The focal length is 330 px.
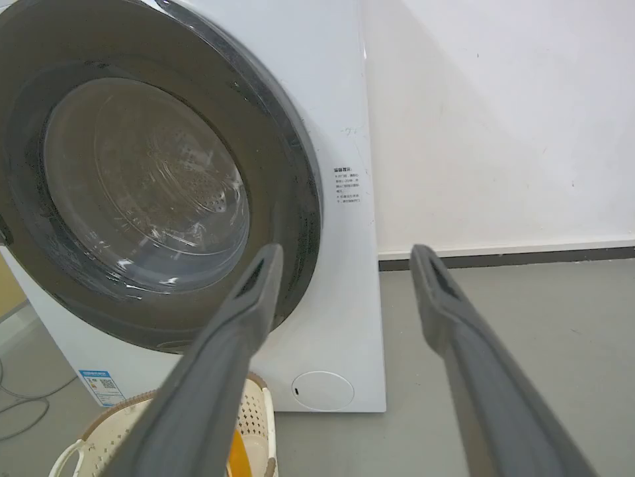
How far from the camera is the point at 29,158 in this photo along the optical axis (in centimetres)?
45.5

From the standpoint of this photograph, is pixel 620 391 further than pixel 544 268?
No

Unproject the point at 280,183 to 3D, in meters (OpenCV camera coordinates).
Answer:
(-0.042, -0.063, 0.377)

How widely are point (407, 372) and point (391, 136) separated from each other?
596 mm

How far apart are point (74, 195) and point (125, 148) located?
4.75 inches

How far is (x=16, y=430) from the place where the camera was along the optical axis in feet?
2.425

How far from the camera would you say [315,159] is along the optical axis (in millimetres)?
387

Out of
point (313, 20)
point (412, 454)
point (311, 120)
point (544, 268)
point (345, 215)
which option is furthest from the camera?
point (544, 268)

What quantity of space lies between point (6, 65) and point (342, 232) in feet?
1.448

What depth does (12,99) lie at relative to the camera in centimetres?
40.3

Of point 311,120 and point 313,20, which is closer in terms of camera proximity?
point 313,20

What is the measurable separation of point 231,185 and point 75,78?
0.710ft

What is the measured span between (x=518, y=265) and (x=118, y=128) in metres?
1.076

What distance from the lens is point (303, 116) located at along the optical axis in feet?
1.242

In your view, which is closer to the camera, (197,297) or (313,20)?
(313,20)

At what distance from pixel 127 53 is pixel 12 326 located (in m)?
1.174

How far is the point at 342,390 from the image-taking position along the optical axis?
58.5 centimetres

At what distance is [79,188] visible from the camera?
0.506 meters

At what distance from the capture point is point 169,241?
1.773ft

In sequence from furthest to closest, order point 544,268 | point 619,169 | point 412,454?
point 544,268 > point 619,169 > point 412,454

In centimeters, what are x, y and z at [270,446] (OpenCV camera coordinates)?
(-6.4, 28.4, 44.7)

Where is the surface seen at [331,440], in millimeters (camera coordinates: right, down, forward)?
(27, 377, 606)

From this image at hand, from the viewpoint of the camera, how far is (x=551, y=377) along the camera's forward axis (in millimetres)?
631
